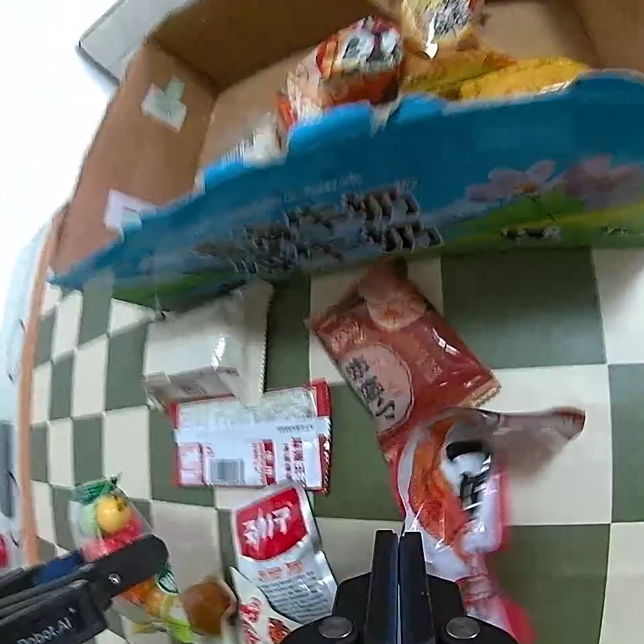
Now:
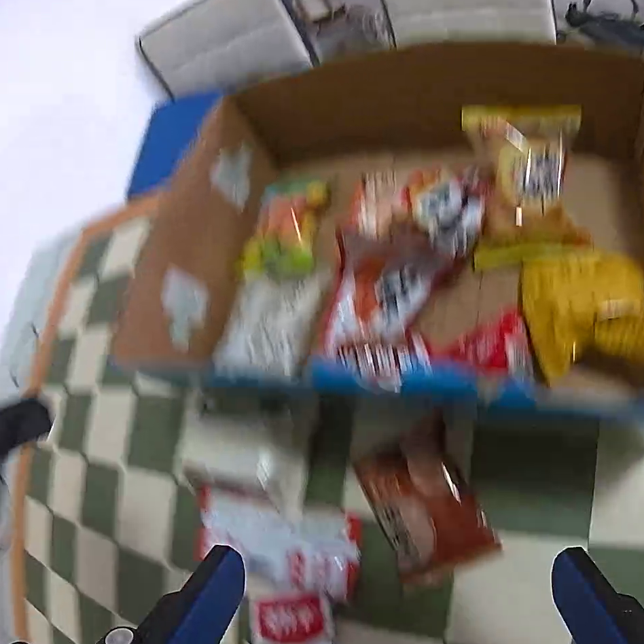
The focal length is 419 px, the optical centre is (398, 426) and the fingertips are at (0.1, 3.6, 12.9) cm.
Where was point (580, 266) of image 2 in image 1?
[515, 70]
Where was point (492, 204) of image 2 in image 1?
[406, 51]
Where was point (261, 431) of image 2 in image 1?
[212, 317]
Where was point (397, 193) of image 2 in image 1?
[317, 57]
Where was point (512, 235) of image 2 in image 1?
[431, 72]
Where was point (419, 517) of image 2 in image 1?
[388, 361]
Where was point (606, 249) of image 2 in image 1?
[543, 56]
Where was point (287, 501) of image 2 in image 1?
[247, 385]
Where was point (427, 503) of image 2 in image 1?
[394, 340]
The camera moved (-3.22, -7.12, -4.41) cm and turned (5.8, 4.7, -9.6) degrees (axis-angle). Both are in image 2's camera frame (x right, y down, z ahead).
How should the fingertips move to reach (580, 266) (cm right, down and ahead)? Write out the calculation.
In image 1: (515, 70)
Lens distortion: too large to triangulate
Estimated depth ≈ 23.2 cm
Right of the camera ≈ 11.4 cm
Down from the camera ≈ -10.0 cm
From the fingertips = (right, down, depth) − fingertips = (11.4, -10.0, 23.2) − (0.1, 3.6, 12.9) = (11.3, -13.6, 10.3) cm
Between the fingers? no
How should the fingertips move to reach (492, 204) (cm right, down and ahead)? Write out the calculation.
In image 1: (406, 51)
Lens distortion: too large to triangulate
Estimated depth ≈ 25.3 cm
Right of the camera ≈ 6.4 cm
Down from the camera ≈ -15.2 cm
From the fingertips = (right, down, depth) − fingertips = (6.4, -15.2, 25.3) − (0.1, 3.6, 12.9) = (6.3, -18.8, 12.4) cm
Between the fingers? no
